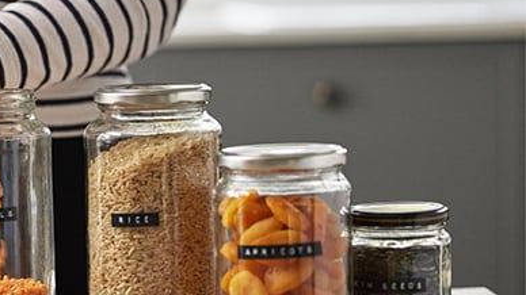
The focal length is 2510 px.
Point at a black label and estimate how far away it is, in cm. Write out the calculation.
Pixel: (279, 251)
Edge pixels: (239, 252), (320, 249)
Size in pixels = √((320 − 239)² + (252 − 249)²) = 81 px
Actual size ≈ 5.4 cm
Distance = focal length × actual size / size in pixels = 2510 × 5.4 / 81 = 167.3 cm
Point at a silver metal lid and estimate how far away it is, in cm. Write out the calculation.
Pixel: (282, 156)
Edge pixels: (220, 157), (345, 154)
Size in pixels = √((345 − 220)² + (157 − 154)²) = 125 px
Actual size ≈ 8.3 cm
Distance = focal length × actual size / size in pixels = 2510 × 8.3 / 125 = 166.7 cm
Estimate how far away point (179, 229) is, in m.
1.764
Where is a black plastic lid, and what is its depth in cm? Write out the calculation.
Pixel: (399, 214)
Edge pixels: (350, 214), (448, 213)
Size in pixels = √((448 − 350)² + (214 − 213)²) = 98 px
Actual size ≈ 6.7 cm
Distance = focal length × actual size / size in pixels = 2510 × 6.7 / 98 = 171.6 cm
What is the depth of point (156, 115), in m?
1.775
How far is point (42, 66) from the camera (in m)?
1.966
